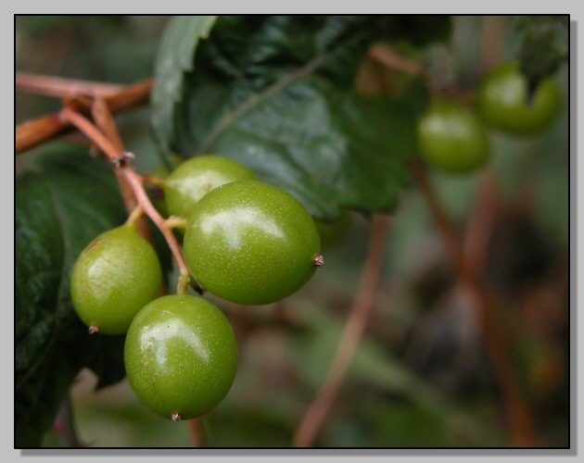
<question>How wide must the gripper open to fit around the berry stem located at column 133, row 184, in millimeters?</question>
<answer>1 mm</answer>
<question>How much length does the berry stem located at column 133, row 184 have, in millimeters?</question>
<answer>17 mm</answer>
<question>Checking: how far is the green leaf located at column 43, row 282 from my camera right now?
Options: 53 mm | 92 mm | 161 mm</question>
<answer>92 mm</answer>
<question>The brown woody stem located at column 485, row 315 and the green fruit on vine located at column 251, row 244: which of them is farther from the lens?
Options: the green fruit on vine | the brown woody stem</question>
<answer>the brown woody stem</answer>
